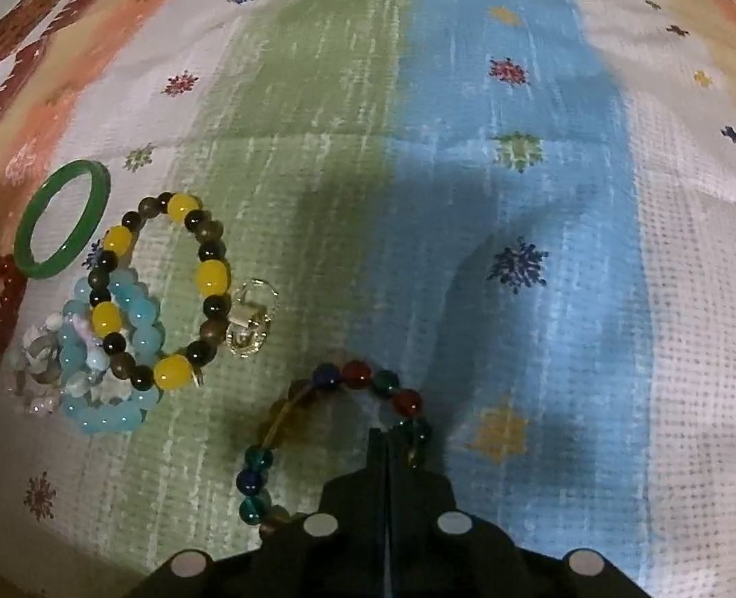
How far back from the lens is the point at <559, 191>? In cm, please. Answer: Looks like 15.6 cm.
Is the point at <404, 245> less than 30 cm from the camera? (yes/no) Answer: Yes.
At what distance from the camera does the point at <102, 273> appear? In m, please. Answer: The point at <102, 273> sits about 0.151 m away.
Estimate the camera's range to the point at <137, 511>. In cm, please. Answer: That's 12.7 cm.
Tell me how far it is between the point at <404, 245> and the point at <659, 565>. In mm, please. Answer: 151 mm
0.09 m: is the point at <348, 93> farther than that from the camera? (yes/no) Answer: Yes.
